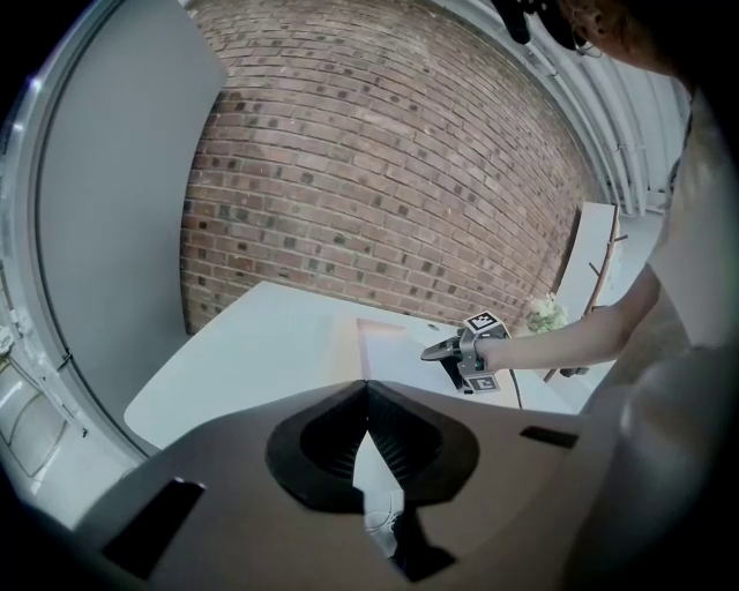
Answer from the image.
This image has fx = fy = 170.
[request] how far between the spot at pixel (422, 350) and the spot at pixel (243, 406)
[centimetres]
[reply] 48.0 cm.
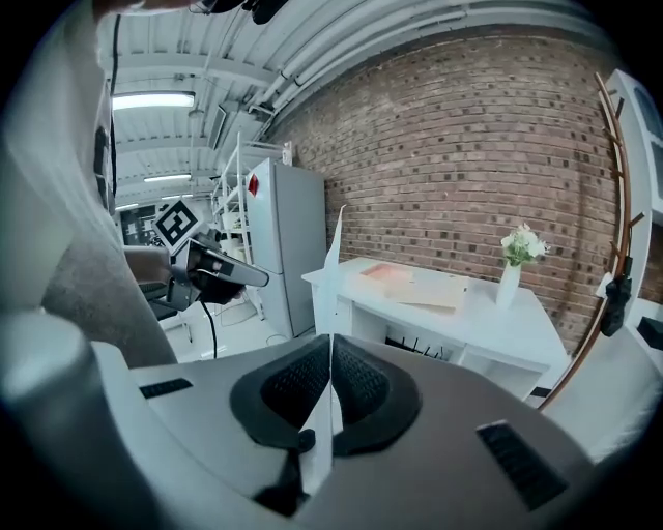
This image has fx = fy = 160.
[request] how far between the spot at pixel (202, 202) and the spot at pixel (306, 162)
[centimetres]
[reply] 608.8 cm.
